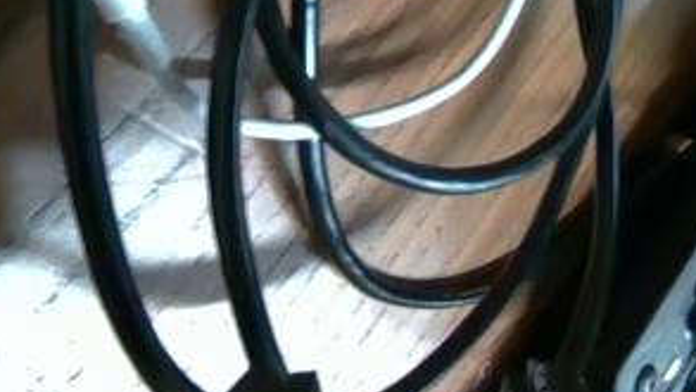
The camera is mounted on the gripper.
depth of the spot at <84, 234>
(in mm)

It's 99 mm away.

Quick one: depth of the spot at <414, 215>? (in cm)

Close to 16.4 cm.

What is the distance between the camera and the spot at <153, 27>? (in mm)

The spot at <153, 27> sits about 106 mm away.

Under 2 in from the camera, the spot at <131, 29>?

No

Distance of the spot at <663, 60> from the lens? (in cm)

About 21.2 cm from the camera.

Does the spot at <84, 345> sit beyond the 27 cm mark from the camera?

No

